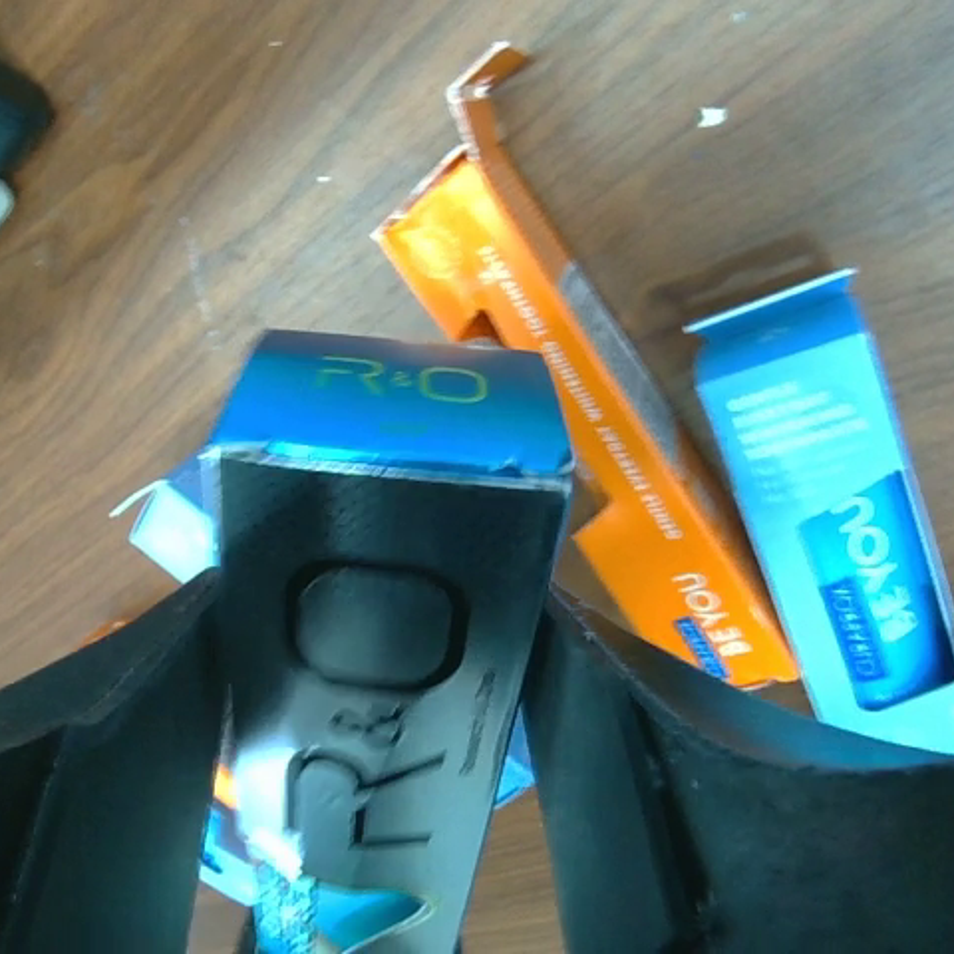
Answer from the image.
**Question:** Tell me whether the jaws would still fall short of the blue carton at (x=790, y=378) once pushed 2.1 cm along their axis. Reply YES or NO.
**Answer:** YES

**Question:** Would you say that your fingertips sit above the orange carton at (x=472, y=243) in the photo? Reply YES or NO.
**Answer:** NO

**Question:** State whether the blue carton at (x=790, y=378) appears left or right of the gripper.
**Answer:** right

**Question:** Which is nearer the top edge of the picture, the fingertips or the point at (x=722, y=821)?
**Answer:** the fingertips

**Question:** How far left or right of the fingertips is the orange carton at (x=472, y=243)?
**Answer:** right: 2.3 cm

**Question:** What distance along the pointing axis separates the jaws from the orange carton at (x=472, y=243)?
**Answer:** roughly 7.9 cm

